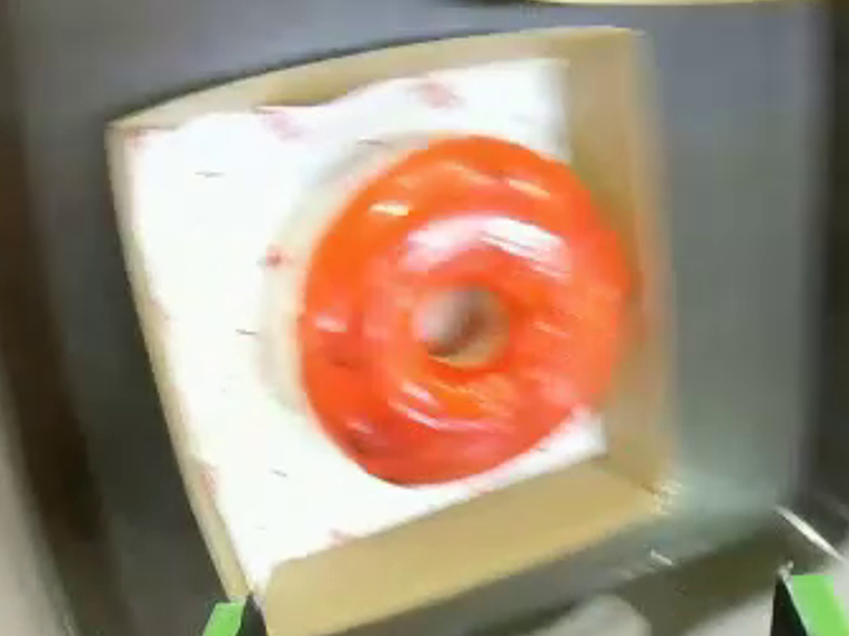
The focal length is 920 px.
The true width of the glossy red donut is 9 cm.
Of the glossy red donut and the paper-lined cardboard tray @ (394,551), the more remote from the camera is the paper-lined cardboard tray.
